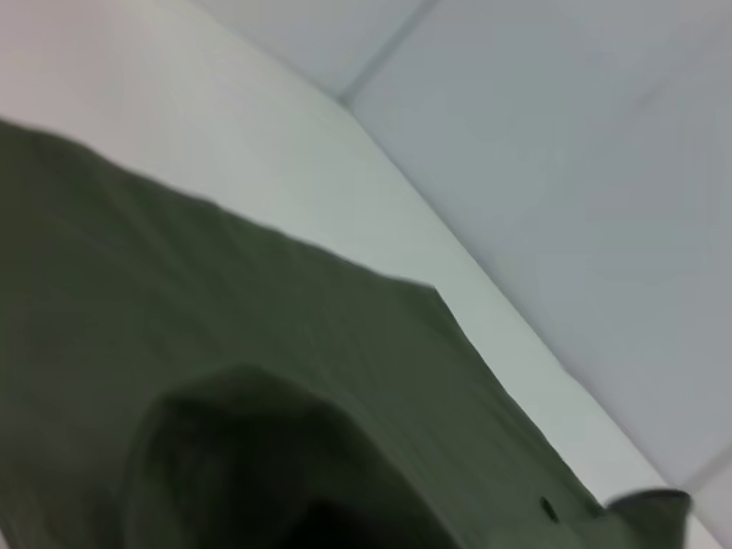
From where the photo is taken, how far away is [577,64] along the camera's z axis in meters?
1.142

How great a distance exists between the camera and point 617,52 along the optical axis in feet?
3.644

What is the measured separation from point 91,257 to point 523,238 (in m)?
0.802

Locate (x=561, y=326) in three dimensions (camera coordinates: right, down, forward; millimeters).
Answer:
(237, 63, 1060)

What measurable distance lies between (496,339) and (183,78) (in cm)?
38.8

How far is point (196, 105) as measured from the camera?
0.738 meters

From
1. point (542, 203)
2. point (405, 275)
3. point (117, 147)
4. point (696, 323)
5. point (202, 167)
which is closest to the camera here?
point (117, 147)

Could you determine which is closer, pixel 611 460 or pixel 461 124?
pixel 611 460

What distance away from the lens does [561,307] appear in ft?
3.501

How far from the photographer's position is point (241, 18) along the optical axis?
3.790 ft

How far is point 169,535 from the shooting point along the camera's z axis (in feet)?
0.896

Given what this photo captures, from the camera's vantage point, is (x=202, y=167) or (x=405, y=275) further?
(x=405, y=275)

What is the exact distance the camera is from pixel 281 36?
1209 millimetres

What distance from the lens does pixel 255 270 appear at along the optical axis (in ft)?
1.710

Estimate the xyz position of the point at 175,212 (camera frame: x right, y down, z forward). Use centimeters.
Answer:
(-10.8, -3.5, 50.2)

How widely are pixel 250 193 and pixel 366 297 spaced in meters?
0.116

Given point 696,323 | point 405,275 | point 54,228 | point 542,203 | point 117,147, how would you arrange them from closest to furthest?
point 54,228, point 117,147, point 405,275, point 696,323, point 542,203

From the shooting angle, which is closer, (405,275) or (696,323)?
(405,275)

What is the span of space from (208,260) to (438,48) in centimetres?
87.8

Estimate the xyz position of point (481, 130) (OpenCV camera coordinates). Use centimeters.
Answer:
(15.9, -19.8, 120.4)

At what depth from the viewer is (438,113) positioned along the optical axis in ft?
4.107

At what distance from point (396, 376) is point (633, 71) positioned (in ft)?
2.284

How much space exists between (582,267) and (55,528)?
2.913 feet
